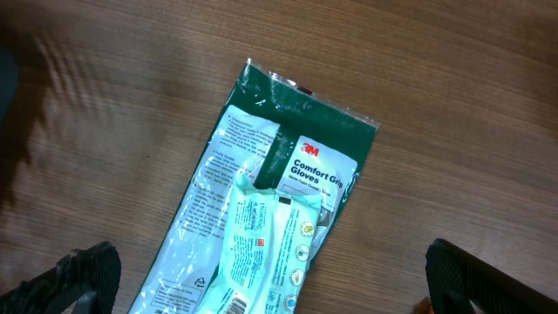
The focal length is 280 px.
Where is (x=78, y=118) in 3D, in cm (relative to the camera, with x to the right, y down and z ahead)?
(-18.4, -3.6, 25.6)

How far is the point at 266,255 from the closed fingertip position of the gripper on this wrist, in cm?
13.0

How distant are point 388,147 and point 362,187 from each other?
0.158 feet

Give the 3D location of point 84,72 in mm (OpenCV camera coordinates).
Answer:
(-182, -79, 260)

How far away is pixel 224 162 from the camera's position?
9.95 inches

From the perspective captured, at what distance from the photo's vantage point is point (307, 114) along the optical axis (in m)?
0.267

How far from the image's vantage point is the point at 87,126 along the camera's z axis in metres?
0.256

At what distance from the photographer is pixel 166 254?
236 millimetres

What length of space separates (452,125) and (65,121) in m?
0.372

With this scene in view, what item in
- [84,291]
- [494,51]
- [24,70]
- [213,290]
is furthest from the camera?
[494,51]

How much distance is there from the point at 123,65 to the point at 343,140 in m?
0.219

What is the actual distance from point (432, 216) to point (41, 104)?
1.253ft

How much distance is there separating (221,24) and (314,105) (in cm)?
12.1

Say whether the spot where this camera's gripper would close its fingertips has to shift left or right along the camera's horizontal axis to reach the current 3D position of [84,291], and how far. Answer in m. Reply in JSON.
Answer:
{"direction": "left", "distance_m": 0.048}

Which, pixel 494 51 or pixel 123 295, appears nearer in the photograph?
pixel 123 295

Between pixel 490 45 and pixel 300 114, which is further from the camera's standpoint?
pixel 490 45

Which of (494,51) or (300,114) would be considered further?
(494,51)

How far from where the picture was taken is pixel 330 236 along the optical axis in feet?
0.866

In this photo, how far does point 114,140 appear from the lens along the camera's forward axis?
0.841ft

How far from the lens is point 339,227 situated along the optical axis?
266 mm

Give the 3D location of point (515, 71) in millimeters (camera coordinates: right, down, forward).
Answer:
(254, -94, 301)

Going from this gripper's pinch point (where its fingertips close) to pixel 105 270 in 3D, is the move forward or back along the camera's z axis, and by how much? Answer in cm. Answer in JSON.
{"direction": "back", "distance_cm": 1.9}

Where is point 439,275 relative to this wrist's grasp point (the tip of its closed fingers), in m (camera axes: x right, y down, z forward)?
(0.051, 0.003, -0.008)

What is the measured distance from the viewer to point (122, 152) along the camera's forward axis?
25.6cm

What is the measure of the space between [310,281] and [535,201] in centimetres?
24.5

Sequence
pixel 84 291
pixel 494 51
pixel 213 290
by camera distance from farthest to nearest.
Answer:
1. pixel 494 51
2. pixel 213 290
3. pixel 84 291

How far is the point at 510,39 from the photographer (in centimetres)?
30.5
